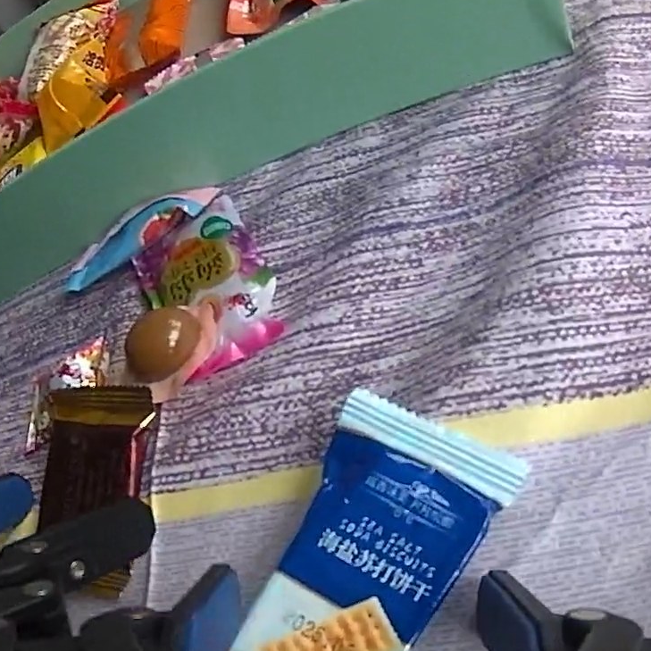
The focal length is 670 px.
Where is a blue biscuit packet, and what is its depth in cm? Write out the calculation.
Position in the image: (407, 500)
Opposite edges: (288, 547), (433, 615)
Size in the image = √((433 - 288)² + (615 - 547)²) = 160 px
Physical size ≈ 4.2 cm
Depth = focal length · physical size / size in the image = 670 · 4.2 / 160 = 17.6 cm
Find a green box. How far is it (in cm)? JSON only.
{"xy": [471, 20], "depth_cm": 22.0}
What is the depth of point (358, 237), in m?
0.23
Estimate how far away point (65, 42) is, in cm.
34.2
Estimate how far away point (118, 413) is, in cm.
22.5
